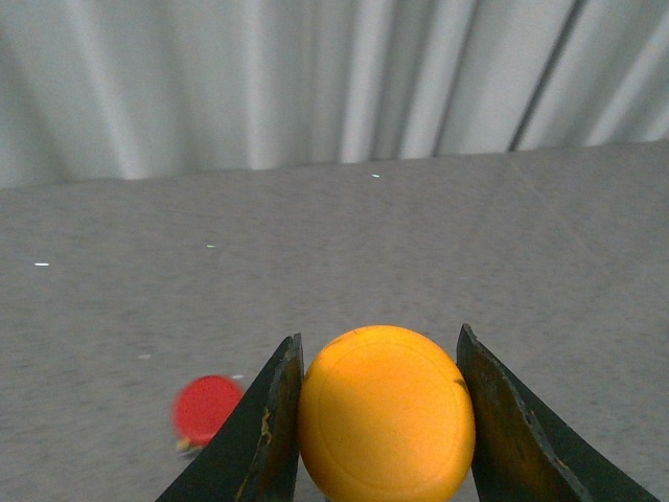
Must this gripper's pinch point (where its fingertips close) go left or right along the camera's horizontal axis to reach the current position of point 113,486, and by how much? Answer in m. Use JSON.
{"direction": "left", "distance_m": 0.147}

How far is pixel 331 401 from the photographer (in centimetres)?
8.2

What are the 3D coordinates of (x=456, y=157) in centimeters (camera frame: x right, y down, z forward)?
(16.7, -13.6, 56.9)

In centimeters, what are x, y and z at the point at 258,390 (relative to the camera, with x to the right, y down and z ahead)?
(-1.4, 2.5, 7.7)

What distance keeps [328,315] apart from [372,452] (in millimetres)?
287

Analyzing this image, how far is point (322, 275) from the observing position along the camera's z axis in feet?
1.298

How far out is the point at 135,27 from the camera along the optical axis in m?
0.374

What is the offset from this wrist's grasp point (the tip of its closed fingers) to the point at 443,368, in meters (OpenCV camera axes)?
(0.012, 0.004, -0.016)

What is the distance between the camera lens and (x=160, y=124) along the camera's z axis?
17.43 inches

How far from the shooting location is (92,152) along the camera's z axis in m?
0.446

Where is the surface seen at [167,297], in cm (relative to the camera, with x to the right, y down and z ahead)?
(-14.5, 3.5, 36.1)

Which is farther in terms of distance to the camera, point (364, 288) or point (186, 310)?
point (364, 288)

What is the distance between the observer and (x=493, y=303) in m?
0.390

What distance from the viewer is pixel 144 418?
28.7cm

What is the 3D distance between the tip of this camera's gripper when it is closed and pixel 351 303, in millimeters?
275

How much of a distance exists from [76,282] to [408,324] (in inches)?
11.54

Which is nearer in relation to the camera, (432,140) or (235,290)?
(235,290)

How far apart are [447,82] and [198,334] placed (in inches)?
15.20

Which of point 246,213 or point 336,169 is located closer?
point 246,213

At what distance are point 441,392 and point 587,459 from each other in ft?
0.087

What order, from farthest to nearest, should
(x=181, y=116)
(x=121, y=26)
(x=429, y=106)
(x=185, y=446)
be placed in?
(x=429, y=106)
(x=181, y=116)
(x=121, y=26)
(x=185, y=446)

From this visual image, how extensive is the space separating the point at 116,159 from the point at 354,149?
27.4 cm

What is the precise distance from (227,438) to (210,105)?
1.447ft

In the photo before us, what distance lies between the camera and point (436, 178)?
1.740ft

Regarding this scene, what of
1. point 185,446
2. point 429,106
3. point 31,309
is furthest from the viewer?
point 429,106

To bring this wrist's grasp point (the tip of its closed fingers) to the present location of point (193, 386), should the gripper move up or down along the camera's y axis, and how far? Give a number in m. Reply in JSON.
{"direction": "down", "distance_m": 0.052}

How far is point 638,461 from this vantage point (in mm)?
298
